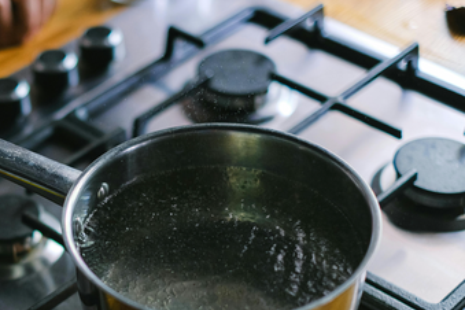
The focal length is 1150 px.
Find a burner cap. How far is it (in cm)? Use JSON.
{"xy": [237, 73], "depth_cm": 83.5}
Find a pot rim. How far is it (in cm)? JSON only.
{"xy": [218, 126], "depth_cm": 63.1}
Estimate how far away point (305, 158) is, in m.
0.620
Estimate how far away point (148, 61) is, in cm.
90.2
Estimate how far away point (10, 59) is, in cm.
91.6
